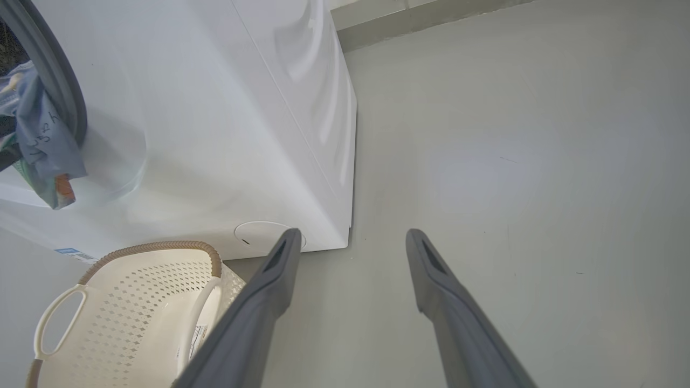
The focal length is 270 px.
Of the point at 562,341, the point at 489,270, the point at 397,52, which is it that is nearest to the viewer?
the point at 562,341

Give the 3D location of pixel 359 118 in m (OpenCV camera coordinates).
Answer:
(0.036, -0.175, 0.632)

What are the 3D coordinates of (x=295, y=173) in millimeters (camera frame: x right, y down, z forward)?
(-53, -19, 282)

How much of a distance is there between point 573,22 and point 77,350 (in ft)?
3.815

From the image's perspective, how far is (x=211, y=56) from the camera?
184 millimetres

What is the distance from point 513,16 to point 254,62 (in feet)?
2.560

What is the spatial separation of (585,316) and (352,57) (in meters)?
0.816

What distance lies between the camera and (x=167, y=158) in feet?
0.878

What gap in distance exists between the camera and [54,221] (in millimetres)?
392

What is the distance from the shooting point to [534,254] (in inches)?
13.76

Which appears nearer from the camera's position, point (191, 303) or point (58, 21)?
point (58, 21)

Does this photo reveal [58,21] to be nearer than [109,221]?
Yes

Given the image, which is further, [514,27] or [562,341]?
[514,27]

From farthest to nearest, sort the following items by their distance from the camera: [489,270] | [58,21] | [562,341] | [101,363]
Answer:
[101,363] > [489,270] > [562,341] > [58,21]

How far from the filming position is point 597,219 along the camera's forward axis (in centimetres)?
34.7

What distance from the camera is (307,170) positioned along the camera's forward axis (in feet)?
0.997

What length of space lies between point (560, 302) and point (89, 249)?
2.486ft

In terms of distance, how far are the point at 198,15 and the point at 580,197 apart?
49.5 cm

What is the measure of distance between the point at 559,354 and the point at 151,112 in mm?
485

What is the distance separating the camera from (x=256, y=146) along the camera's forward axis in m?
0.250

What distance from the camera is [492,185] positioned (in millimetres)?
424

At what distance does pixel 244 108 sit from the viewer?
0.714ft

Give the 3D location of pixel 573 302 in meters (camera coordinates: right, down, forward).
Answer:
(0.275, 0.134, 0.307)
